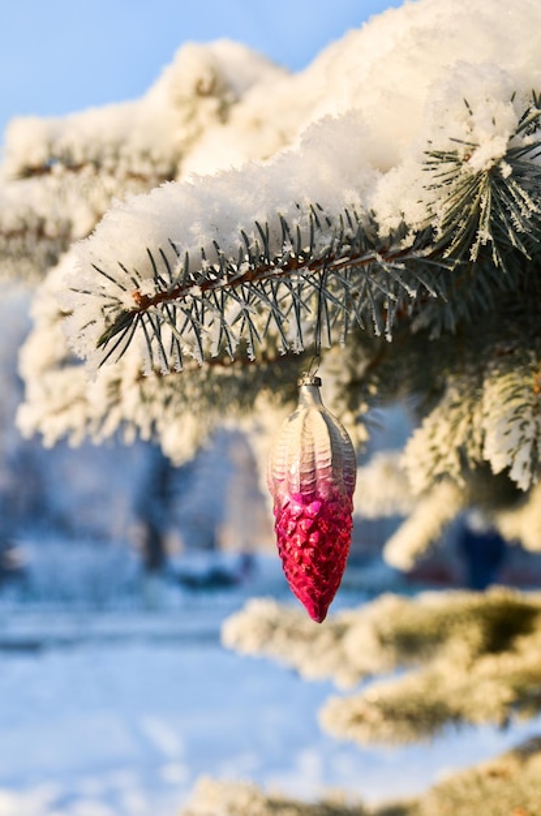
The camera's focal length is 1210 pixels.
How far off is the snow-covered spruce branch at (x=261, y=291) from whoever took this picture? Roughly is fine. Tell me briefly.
Maybe 448mm.
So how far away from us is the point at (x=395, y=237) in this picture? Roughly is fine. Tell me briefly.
Close to 470mm.
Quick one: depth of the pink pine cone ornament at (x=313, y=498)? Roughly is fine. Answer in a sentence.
The pink pine cone ornament at (x=313, y=498) sits about 456mm away.
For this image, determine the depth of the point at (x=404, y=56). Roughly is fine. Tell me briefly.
Maybe 506mm.
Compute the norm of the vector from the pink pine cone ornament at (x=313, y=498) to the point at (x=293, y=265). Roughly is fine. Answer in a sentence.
I get 88mm.
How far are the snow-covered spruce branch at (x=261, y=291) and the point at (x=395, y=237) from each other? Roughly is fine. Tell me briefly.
Roughly 61mm in a straight line.
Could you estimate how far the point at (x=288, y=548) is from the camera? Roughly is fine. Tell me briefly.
Roughly 459mm from the viewpoint.
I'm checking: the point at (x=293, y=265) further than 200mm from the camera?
yes
